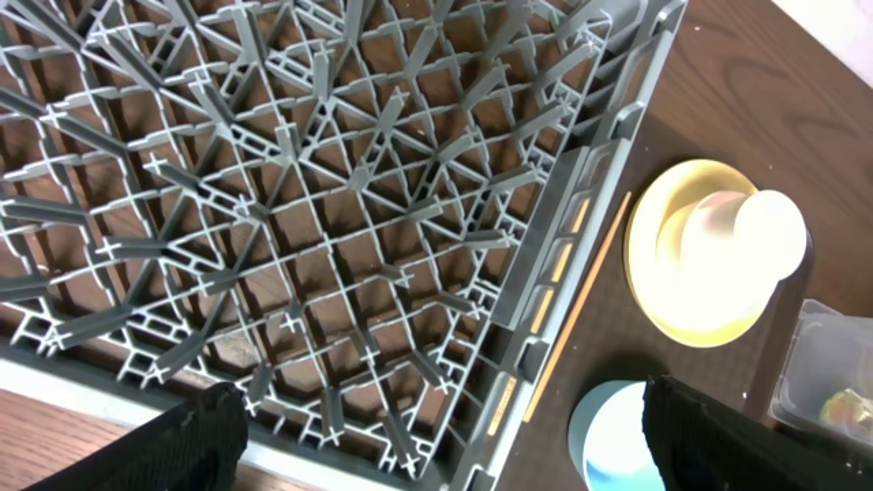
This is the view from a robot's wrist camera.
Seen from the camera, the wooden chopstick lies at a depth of 17.0 in.
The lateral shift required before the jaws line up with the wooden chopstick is 6.9 in right.
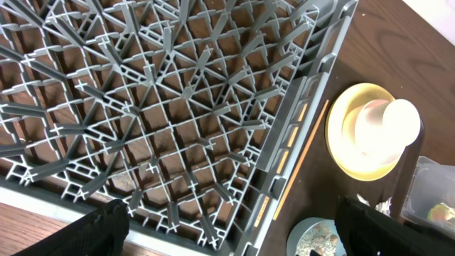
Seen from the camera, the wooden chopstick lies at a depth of 16.9 in.
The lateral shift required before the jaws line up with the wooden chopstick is 6.9 in right.
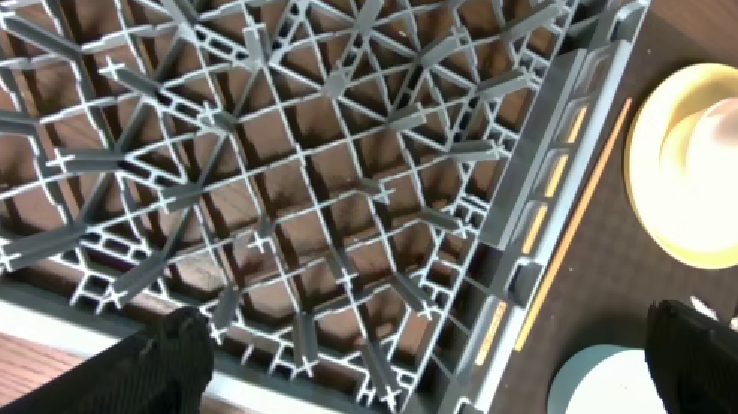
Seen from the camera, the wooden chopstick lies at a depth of 16.9 in.
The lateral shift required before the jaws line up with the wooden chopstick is 6.9 in right.
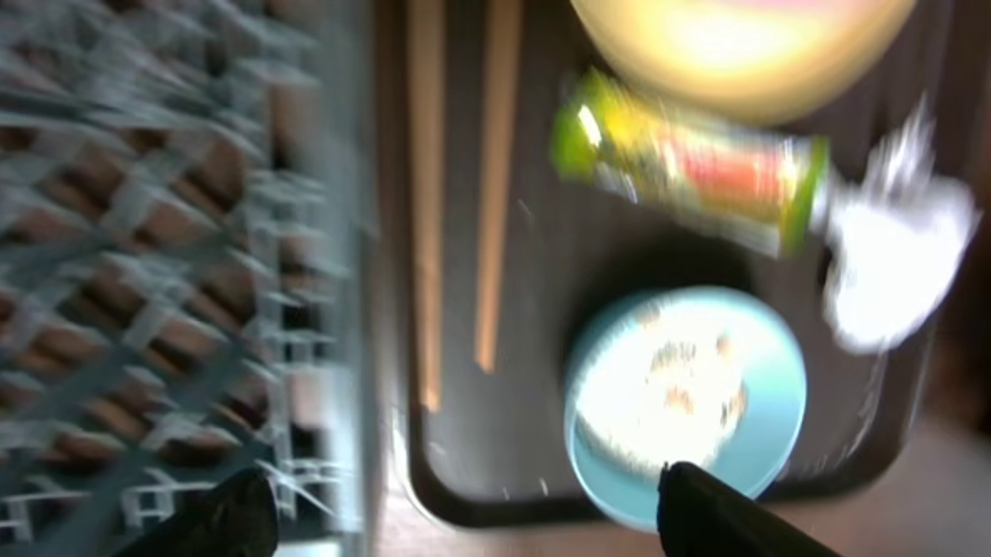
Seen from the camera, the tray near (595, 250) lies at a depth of 10.9 in.
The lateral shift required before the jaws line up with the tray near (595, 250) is 2.7 in right.
